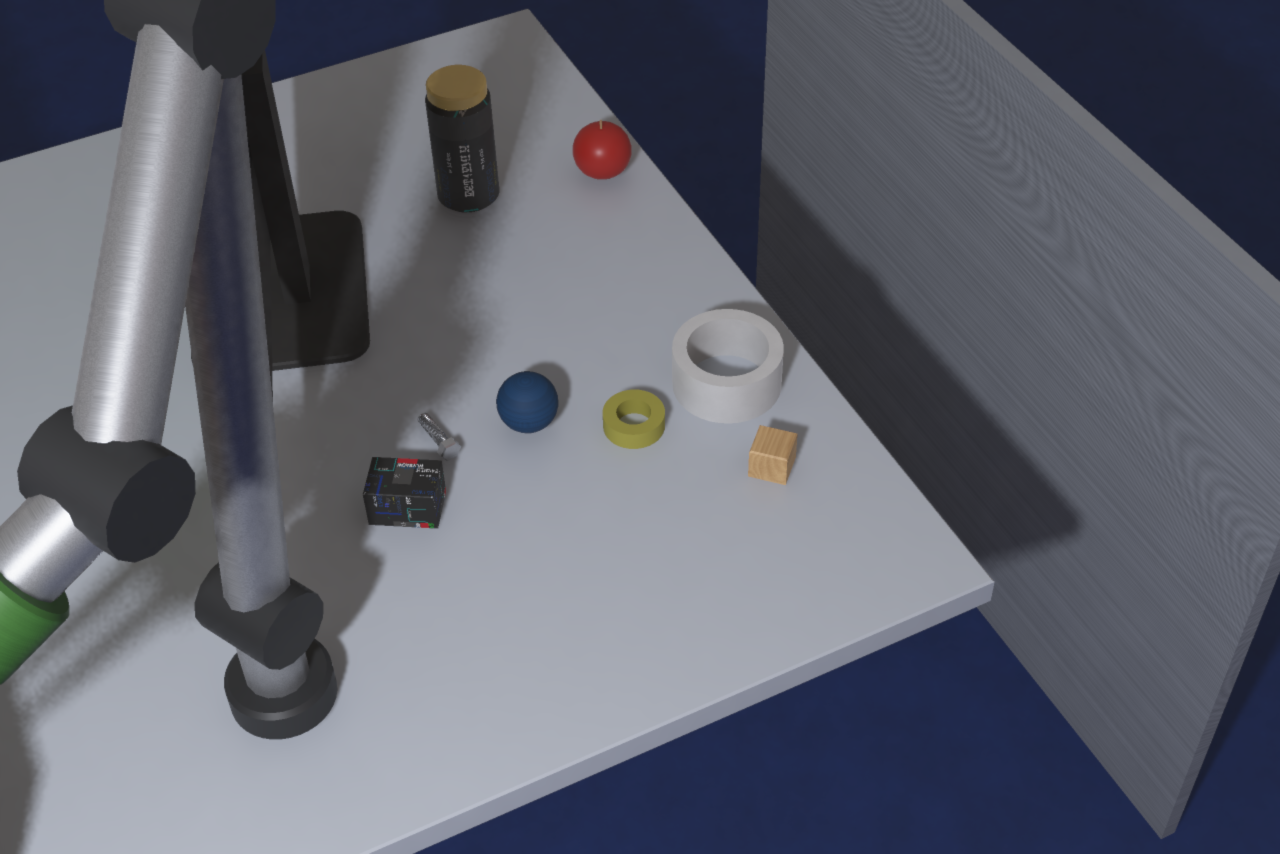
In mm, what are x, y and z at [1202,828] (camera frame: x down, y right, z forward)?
(477, 669, 2075)

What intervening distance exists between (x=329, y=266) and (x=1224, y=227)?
5.427 feet

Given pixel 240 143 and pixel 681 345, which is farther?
pixel 681 345

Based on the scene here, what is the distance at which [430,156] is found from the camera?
1.883m

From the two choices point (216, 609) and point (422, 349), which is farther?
point (422, 349)

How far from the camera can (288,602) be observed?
128.8 centimetres

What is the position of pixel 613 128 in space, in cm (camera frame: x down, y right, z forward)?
(-31.1, -2.8, 182.1)

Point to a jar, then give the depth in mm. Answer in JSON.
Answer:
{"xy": [462, 138], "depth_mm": 1741}

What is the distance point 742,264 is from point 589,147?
987 millimetres

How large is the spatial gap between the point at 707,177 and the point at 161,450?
2049 mm

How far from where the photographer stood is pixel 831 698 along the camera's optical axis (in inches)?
86.99

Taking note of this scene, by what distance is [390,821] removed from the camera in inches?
52.32

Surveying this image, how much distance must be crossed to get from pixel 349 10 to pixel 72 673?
6.891 ft

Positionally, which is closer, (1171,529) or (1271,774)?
(1171,529)

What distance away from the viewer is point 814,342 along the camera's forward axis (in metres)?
2.489

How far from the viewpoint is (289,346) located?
1671 mm

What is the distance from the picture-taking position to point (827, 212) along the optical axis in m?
2.306

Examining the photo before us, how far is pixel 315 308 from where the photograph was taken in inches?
67.21
